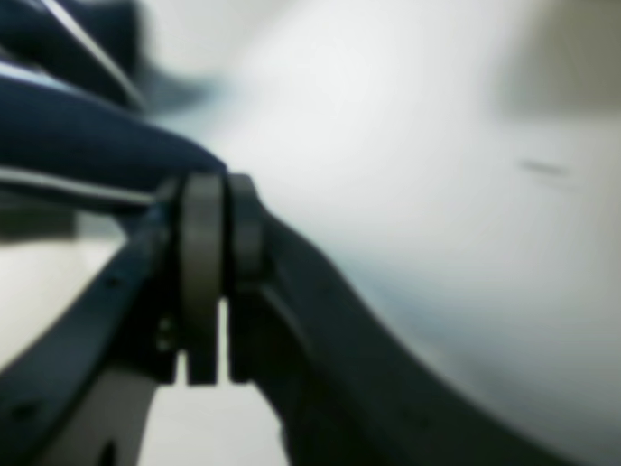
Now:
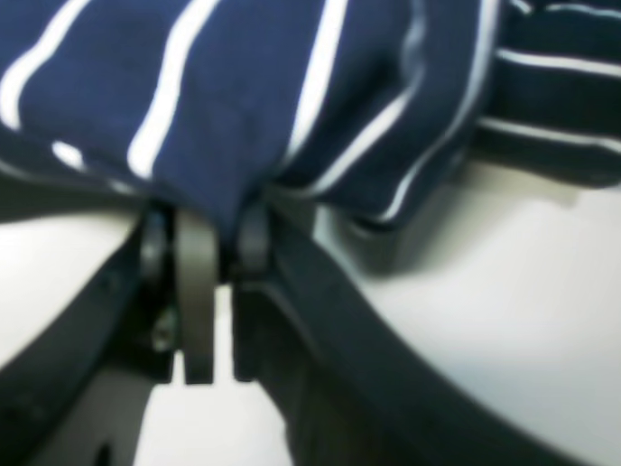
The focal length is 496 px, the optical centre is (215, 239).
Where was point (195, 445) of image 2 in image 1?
[4, 263]
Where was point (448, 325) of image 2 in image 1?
[222, 119]
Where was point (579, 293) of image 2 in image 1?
[349, 69]
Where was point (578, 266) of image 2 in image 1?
[343, 46]
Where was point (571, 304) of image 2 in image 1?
[344, 81]
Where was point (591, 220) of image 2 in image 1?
[347, 4]
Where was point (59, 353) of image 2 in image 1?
on the gripper
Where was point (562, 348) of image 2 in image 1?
[343, 121]
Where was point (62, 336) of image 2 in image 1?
on the gripper
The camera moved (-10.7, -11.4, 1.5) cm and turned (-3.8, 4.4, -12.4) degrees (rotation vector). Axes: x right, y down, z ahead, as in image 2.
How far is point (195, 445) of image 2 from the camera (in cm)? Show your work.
Match in image 1: (4, 263)
Lens distortion: small
Corrected for the turn = (4, 263) rotated by (3.8, -4.4, 12.4) degrees = (-39, 179)
Disparity in y = 179 - 445 = -266 px
Pixels from centre = 179 - 239 = -60 px
Depth = (focal length * move down - pixels from centre * move ahead) / disparity = (496 * (-11.4) - (-60) * 1.5) / (-266) = (-5654.4 - (-90)) / (-266) = -5564.4 / (-266) = 20.9 cm
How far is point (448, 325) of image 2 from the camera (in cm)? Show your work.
Match in image 1: (222, 119)
Lens distortion: small
Corrected for the turn = (222, 119) rotated by (3.8, -4.4, 12.4) degrees = (214, 84)
Disparity in y = 84 - 325 = -241 px
Pixels from centre = 84 - 239 = -155 px
Depth = (focal length * move down - pixels from centre * move ahead) / disparity = (496 * (-11.4) - (-155) * 1.5) / (-241) = (-5654.4 - (-232.5)) / (-241) = -5421.9 / (-241) = 22.5 cm
